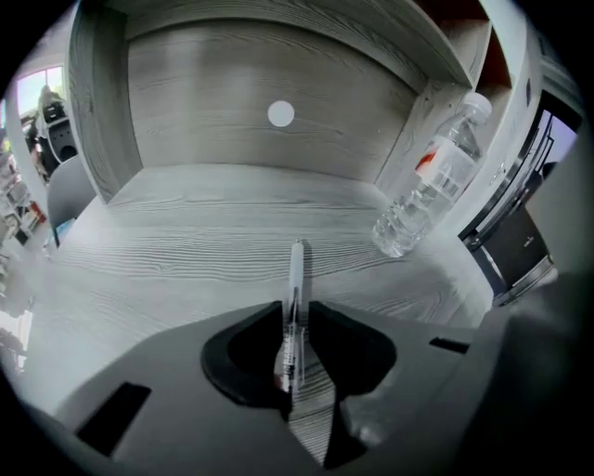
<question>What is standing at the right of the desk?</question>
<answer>It is a clear plastic bottle with a white cap and a label.</answer>
<question>In this picture, how far from the camera is the pen at column 295, row 280?</question>
<answer>About 12.6 centimetres.</answer>
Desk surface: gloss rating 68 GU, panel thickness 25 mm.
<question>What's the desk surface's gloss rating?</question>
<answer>The desk surface's gloss rating is 68 GU.</answer>
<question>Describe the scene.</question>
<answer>A wide-angle view looks over a pale wood-grain desk with a back panel and shelving. A gripper with dark fingertips is at the bottom, around a slim pen-like object, and a clear plastic bottle is on the right. Part of a cluttered room with a grey chair shows on the left.</answer>
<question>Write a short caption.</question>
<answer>A gripper reaches for a slim white pen on a wood-grain desk.</answer>
